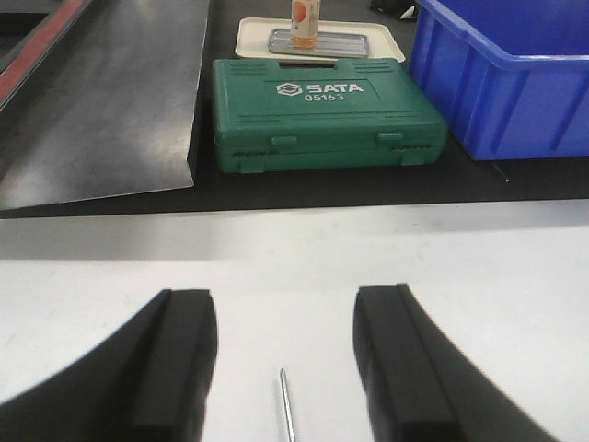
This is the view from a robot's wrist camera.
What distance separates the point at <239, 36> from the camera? Approximately 42.8 inches.
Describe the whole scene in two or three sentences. Two dark, blurry gripper fingers reach in from the bottom edge over a white surface, with a thin metallic rod between them. Behind the surface, a green SATA case sits on a black area, with a blue bin to its right and a grey metallic panel to its left. A light-coloured tray with an orange and tan object on it is partly visible at the top.
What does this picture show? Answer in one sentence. It shows a gripper's two dark fingers over a white surface with a thin metallic rod between them, and a green case and a blue bin in the background.
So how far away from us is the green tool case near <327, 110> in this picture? Approximately 27.0 inches.
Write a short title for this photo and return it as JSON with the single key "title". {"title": "Gripper Above a White Work Surface"}
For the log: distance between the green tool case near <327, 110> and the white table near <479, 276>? Approximately 12.3 inches.
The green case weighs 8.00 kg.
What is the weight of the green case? The green case weighs 8.00 kg.
